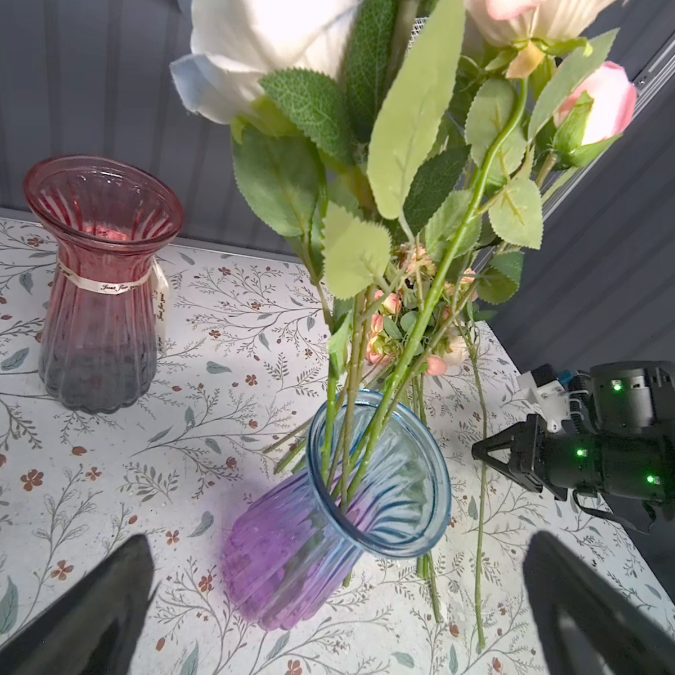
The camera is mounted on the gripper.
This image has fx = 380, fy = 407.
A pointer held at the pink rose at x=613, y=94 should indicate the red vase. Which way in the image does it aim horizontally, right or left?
left
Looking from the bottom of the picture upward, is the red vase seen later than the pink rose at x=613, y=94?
no
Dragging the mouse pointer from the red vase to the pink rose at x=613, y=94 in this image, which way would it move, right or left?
right
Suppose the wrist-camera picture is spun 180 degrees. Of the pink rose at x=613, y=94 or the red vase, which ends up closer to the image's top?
the red vase
